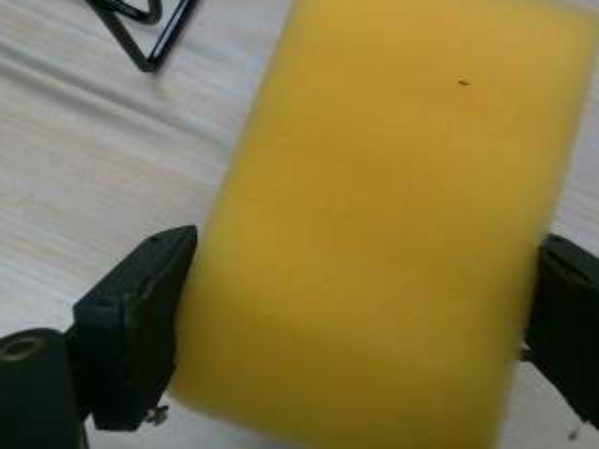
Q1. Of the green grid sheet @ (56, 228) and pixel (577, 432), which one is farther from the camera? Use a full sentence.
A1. This image doesn't seem to have a green grid sheet in it.

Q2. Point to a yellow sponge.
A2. (387, 186)

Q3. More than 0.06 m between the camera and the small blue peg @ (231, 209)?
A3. I can't tell, because I don't see any small blue peg.

